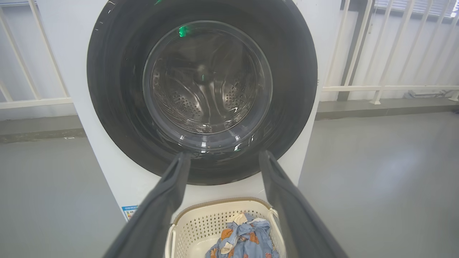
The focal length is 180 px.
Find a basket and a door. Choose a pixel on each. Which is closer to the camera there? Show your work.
Basket: pixel (201, 221), depth ≈ 53.5 cm
Door: pixel (114, 90), depth ≈ 34.2 cm
Depths: 34.2 < 53.5
Answer: door
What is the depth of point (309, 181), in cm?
78.0
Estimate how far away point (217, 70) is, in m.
0.429
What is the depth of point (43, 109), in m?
1.178
